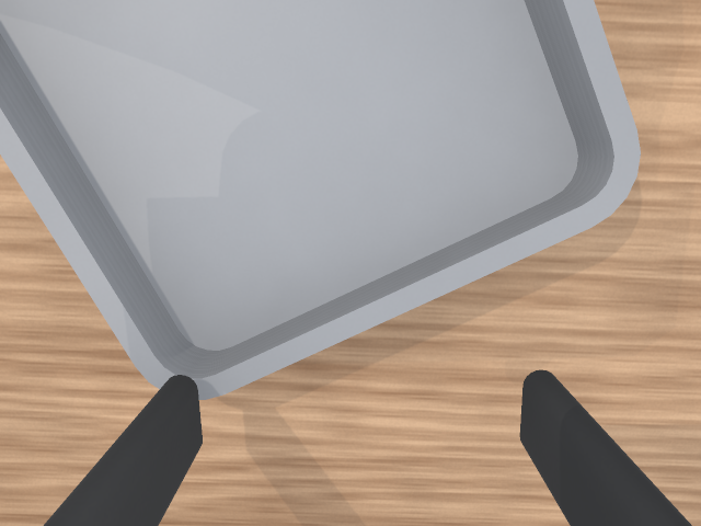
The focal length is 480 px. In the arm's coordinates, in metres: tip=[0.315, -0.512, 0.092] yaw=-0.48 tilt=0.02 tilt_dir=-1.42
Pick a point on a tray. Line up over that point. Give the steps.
Tray: pixel (302, 160)
Where the gripper would land: (358, 365)
Error right in the image ≈ -0.013 m
Error up in the image ≈ 0.058 m
Image right, in the arm's axes = (cos(yaw), sin(yaw)) = (cos(-0.48), sin(-0.48)) = (0.887, -0.462)
Image up, in the arm's axes = (-sin(yaw), cos(yaw)) = (0.462, 0.887)
Move = error right × image right + error up × image up = -0.013 × (0.887, -0.462) + 0.058 × (0.462, 0.887) = (0.015, 0.057) m
Target = tip + move = (0.315, -0.512) + (0.015, 0.057) = (0.330, -0.455) m
Distance to move = √(0.015² + 0.057²) = 0.059 m
Lined up before moving (within 0.02 m)? 0.059 ≥ 0.02, so no
